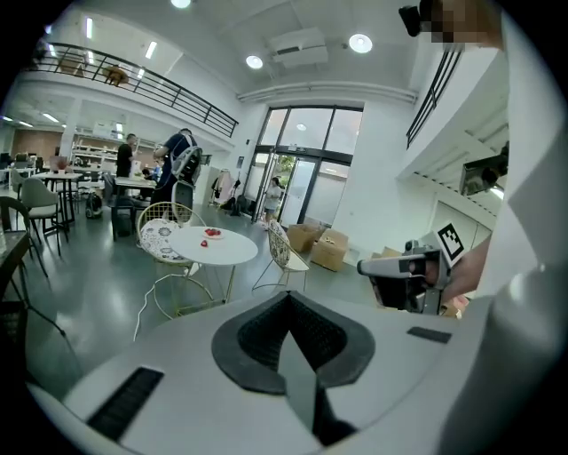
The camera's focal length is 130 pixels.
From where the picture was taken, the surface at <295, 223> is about 421 centimetres away.
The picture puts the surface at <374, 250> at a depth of 297 centimetres.
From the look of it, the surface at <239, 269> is 170 centimetres from the camera.
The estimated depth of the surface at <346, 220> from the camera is 326 centimetres.
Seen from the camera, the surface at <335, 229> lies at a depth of 339 centimetres.
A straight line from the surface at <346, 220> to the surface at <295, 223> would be 158 centimetres long.
